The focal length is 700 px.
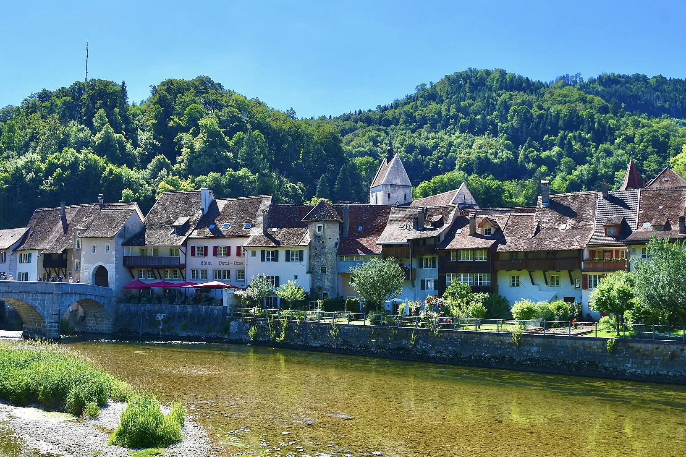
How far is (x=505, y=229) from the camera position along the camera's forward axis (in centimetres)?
5326

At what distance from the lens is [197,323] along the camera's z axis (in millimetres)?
54620

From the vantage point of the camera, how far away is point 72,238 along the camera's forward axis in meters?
68.7

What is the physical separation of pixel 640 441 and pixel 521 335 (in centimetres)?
1574

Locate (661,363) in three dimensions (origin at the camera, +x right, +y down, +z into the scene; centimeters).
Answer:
(1569, 665, 3437)

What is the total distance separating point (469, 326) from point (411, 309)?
23.7ft

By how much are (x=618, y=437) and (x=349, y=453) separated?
948 centimetres

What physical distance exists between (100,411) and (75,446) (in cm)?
474

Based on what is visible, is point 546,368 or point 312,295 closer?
point 546,368

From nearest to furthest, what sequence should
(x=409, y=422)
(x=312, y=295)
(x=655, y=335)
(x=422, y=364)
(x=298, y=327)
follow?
(x=409, y=422) < (x=655, y=335) < (x=422, y=364) < (x=298, y=327) < (x=312, y=295)

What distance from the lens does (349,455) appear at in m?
20.4

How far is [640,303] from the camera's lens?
3644 centimetres

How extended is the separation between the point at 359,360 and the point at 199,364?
9.81 m

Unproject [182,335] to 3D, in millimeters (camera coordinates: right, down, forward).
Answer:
(-12555, 8378, 54598)

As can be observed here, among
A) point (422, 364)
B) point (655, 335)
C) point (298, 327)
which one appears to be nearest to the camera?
point (655, 335)

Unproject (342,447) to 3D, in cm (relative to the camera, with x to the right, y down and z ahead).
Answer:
(-1, 669, 2117)

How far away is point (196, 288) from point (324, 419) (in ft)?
119

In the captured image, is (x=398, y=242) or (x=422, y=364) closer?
(x=422, y=364)

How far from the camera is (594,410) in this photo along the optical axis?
1098 inches

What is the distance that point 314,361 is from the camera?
138 feet

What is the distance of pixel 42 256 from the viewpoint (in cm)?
7041

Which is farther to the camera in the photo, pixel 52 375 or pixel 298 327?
pixel 298 327

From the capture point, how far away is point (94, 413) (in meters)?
24.1
